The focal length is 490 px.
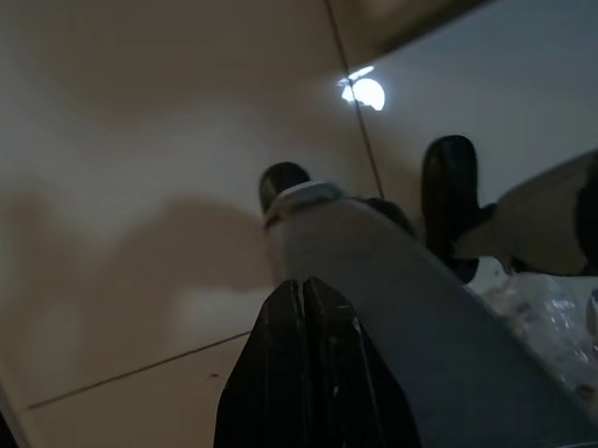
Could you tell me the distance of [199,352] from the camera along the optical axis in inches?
24.91

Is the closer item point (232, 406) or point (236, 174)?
point (232, 406)

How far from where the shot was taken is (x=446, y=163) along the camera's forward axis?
1.957 ft

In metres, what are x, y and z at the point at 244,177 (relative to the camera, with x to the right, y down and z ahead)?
(-0.070, -0.059, 0.625)

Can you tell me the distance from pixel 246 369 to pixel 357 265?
0.09 meters

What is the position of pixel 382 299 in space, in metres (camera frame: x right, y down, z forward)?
(0.024, 0.022, 0.139)

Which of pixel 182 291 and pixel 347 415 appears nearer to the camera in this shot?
pixel 347 415

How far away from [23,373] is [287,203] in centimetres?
46.9

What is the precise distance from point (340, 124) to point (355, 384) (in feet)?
1.92

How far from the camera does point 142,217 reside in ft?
1.97

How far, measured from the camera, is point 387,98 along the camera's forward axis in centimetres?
63.9

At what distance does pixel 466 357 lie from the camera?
0.380ft

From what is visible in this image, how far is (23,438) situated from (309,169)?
521mm

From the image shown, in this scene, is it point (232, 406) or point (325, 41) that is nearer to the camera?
point (232, 406)

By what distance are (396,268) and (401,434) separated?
0.09 m

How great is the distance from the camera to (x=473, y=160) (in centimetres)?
60.7

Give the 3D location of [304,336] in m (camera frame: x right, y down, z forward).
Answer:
(0.001, 0.020, 0.086)

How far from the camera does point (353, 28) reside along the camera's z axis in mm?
618

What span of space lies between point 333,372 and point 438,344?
0.169 feet

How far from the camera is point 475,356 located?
117 millimetres

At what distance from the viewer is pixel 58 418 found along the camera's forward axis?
62.5 centimetres
